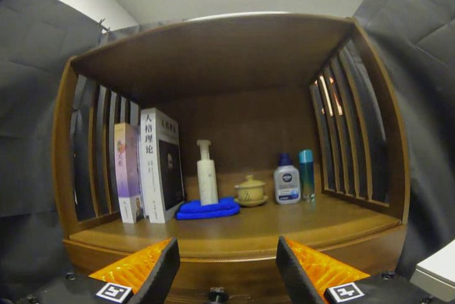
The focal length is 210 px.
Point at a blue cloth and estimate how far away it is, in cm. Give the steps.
Position in the image: (192, 210)
Edge pixels: (177, 211), (238, 205)
Size in the image = sqrt((238 - 177)^2 + (211 - 205)^2) = 61 px
Actual size: about 13.0 cm
Depth = focal length * actual size / size in the image = 210 * 13.0 / 61 = 44.8 cm
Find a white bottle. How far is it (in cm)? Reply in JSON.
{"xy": [206, 171], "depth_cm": 48.3}
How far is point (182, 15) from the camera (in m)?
2.074
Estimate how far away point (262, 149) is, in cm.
58.3
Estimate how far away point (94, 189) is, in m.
0.352
